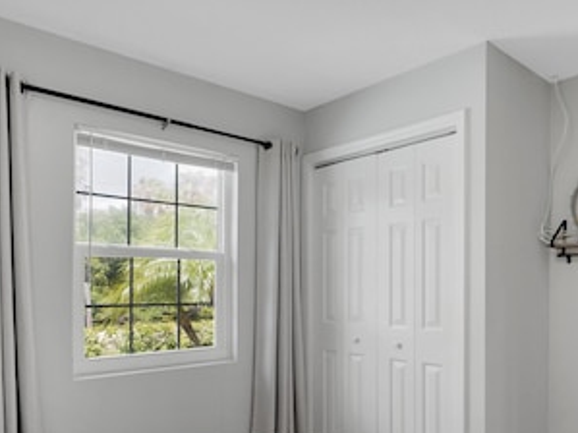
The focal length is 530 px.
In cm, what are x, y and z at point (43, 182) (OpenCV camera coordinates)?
(-112, -13, 288)

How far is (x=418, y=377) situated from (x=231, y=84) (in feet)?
6.83

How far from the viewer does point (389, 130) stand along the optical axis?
10.3 ft

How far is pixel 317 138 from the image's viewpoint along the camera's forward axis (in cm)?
373

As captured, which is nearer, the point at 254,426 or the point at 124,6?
the point at 124,6

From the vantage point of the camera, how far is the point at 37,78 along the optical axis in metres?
2.91

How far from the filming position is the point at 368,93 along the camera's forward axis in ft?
11.0

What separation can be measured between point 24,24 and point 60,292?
126 cm

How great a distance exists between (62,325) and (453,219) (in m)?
2.02

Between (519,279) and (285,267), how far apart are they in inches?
58.0

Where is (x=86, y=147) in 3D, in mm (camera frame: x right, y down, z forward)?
(-987, -323, 3058)

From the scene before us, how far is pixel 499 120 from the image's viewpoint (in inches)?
105

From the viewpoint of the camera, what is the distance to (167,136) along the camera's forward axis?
3262 millimetres

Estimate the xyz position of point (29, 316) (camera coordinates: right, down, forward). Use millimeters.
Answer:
(-1111, 465, 2614)

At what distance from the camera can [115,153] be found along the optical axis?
3.16 meters

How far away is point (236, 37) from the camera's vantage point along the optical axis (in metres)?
2.85

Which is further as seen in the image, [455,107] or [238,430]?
[238,430]

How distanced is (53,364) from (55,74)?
1.40m

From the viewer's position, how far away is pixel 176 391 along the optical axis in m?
3.11

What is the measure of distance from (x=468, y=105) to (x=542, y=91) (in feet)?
2.07

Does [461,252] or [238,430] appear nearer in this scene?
[461,252]
